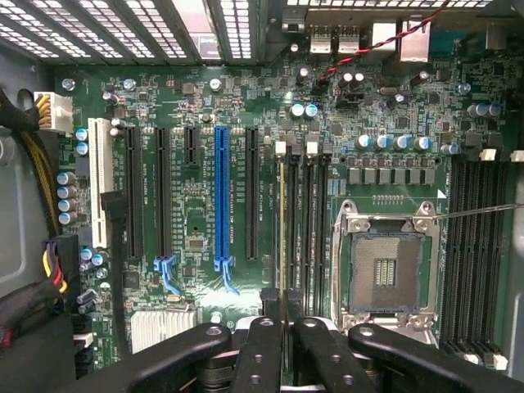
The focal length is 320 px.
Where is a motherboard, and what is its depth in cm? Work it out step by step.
Location: (270, 176)
Opposite edges: (60, 218), (511, 192)
Size in the image = √((511 − 60)² + (218 − 192)²) = 452 px
Physical size ≈ 31.6 cm
Distance = focal length × physical size ÷ size in the image = 320 × 31.6 ÷ 452 = 22.4 cm
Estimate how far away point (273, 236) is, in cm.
22.7
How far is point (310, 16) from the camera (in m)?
0.187
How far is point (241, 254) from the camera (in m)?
0.230
